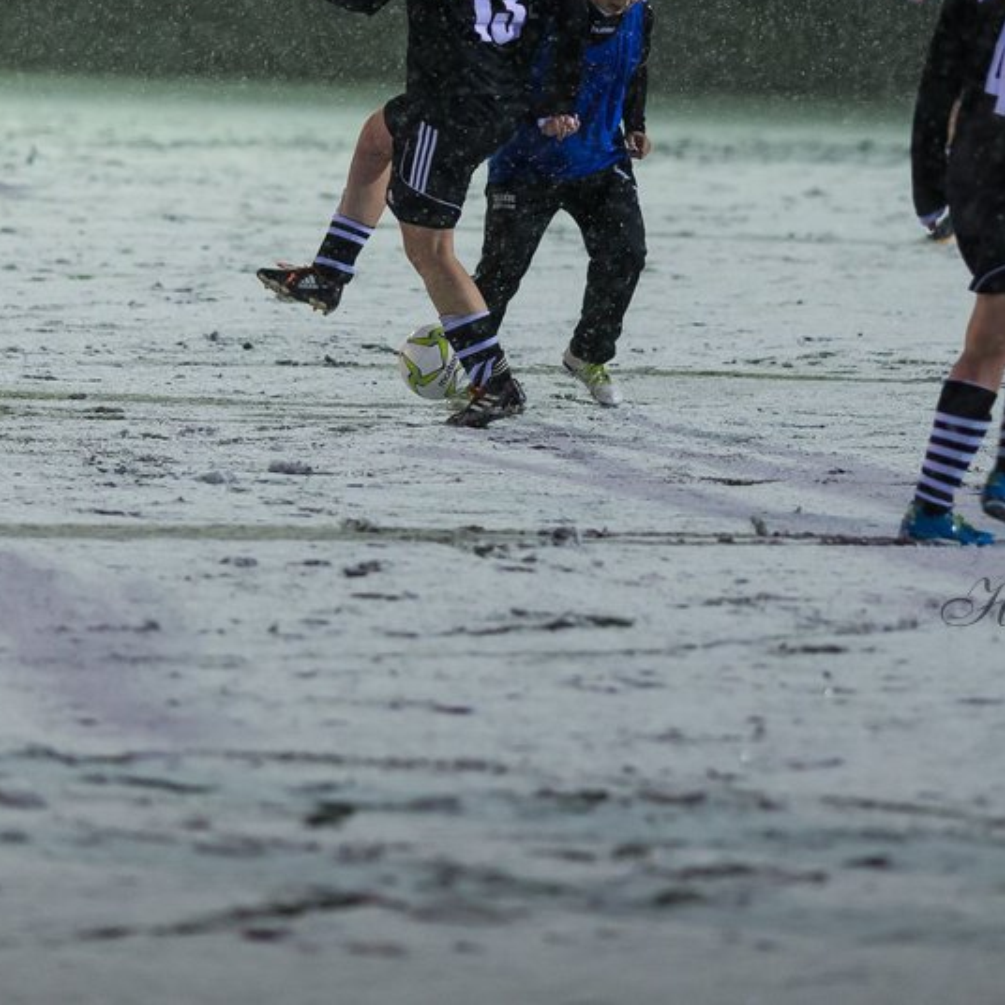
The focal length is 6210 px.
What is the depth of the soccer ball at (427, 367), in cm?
1728.1
